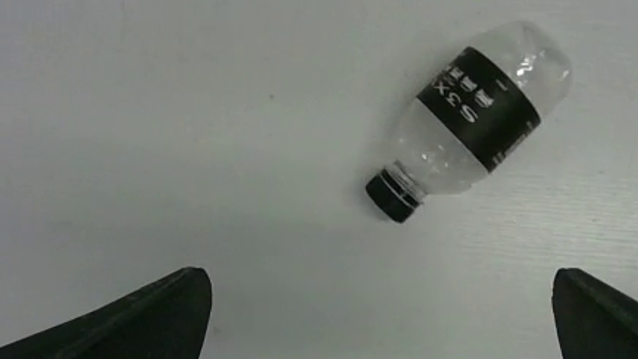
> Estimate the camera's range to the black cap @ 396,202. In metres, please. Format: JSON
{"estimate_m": 0.325}
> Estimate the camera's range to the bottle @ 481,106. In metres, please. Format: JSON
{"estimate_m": 0.300}
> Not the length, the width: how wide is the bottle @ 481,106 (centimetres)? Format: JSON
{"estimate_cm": 5.7}
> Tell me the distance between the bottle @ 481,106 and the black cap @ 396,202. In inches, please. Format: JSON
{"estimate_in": 2.8}
